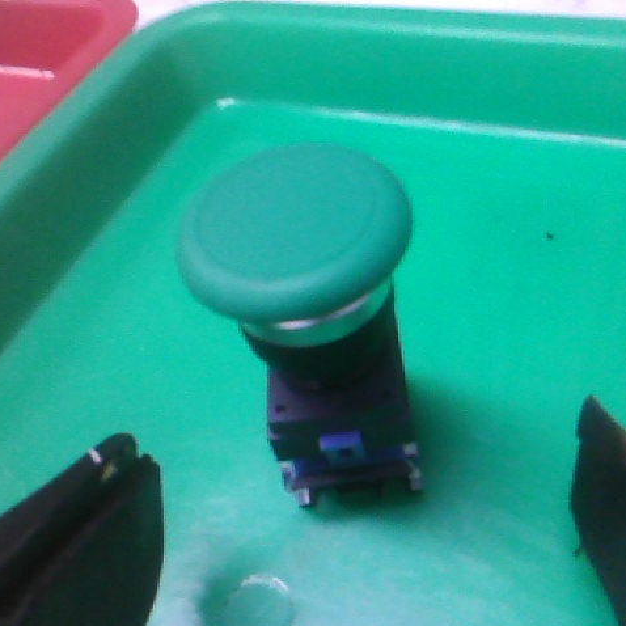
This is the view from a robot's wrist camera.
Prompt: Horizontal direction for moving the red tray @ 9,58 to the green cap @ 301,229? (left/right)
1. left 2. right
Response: 2.

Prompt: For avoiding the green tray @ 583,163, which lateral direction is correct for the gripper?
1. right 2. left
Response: 2.

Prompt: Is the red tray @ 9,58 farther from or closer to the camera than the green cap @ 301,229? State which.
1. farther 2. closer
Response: 1.

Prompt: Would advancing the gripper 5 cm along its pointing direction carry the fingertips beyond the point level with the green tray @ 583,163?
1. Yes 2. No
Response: 2.

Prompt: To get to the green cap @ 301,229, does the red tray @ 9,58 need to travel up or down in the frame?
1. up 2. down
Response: 2.

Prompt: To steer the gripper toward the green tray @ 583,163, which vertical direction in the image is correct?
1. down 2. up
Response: 2.

